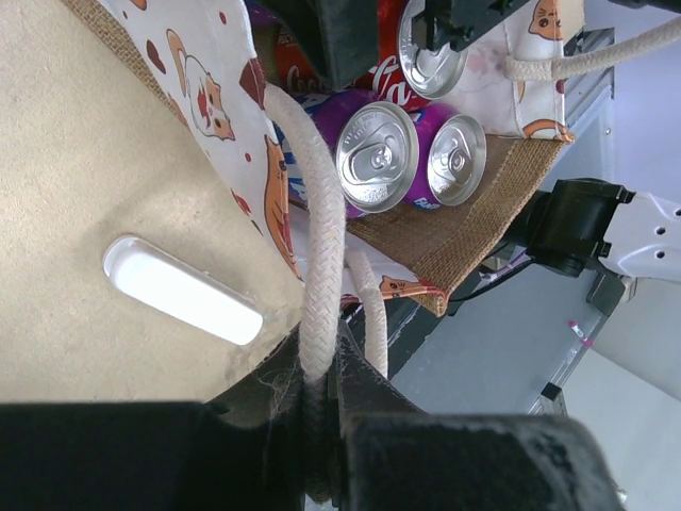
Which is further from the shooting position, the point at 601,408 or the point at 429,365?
the point at 601,408

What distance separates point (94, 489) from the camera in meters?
0.028

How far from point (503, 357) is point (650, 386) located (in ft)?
7.387

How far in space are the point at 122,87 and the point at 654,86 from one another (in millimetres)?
636

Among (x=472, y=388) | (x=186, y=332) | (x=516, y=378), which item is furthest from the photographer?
(x=516, y=378)

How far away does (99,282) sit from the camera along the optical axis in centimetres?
25.3

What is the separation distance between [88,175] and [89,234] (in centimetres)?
3.5

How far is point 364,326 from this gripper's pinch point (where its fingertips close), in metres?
0.268

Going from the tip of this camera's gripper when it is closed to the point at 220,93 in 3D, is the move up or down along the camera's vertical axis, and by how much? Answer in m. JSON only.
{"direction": "up", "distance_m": 0.085}

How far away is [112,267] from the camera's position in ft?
0.752

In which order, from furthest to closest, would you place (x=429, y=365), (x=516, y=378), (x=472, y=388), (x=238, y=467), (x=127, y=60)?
(x=516, y=378) > (x=472, y=388) > (x=429, y=365) > (x=127, y=60) > (x=238, y=467)

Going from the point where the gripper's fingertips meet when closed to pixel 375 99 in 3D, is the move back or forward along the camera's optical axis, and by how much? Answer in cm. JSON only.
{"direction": "forward", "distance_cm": 5.5}

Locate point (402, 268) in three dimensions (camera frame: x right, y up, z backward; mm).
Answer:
(31, -5, -228)

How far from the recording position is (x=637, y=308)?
2395mm

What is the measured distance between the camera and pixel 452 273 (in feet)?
0.735

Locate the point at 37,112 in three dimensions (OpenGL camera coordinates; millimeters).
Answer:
(-159, 76, -210)

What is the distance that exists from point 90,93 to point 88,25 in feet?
0.109

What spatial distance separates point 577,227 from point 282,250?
30.7cm

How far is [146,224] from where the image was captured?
10.22 inches

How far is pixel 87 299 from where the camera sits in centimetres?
25.2

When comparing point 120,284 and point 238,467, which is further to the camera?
point 120,284

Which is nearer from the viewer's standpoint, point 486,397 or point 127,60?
point 127,60

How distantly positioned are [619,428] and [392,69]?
2653mm

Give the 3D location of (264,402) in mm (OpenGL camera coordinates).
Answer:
(-15, -26, -76)

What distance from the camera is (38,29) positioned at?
7.93 inches

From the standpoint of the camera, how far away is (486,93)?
25.4 centimetres

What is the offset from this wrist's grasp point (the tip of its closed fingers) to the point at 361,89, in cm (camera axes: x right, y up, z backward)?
(1.6, 11.0, -5.9)
